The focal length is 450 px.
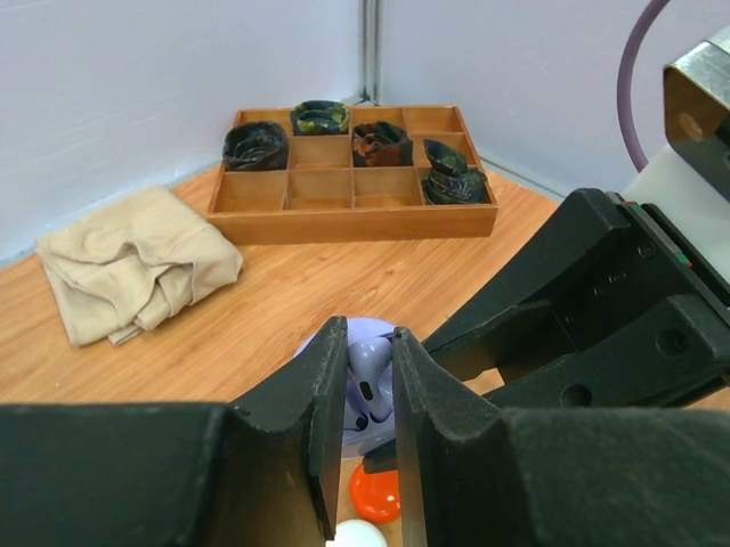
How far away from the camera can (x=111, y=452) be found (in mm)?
32

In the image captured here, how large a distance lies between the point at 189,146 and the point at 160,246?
0.792 feet

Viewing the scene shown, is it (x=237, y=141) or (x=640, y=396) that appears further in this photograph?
(x=237, y=141)

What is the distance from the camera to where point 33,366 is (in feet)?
1.415

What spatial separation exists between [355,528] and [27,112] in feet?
1.793

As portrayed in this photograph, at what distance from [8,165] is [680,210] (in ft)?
2.084

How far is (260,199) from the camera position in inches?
23.18

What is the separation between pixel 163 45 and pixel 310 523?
641mm

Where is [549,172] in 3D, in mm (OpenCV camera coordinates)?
(285, -169, 714)

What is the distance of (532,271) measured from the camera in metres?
0.162

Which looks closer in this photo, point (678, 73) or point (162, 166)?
point (678, 73)

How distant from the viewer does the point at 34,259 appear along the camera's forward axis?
0.531 metres

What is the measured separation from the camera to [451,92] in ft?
2.489

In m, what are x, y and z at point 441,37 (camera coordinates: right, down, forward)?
(0.113, -0.387, 0.712)

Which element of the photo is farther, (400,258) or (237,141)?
(237,141)

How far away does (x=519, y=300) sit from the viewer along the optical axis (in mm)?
162

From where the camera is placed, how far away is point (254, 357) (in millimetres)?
443

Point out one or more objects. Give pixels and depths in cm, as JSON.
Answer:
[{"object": "pale purple earbud", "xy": [367, 370], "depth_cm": 14.2}, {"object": "open case", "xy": [367, 431], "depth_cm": 14.9}]
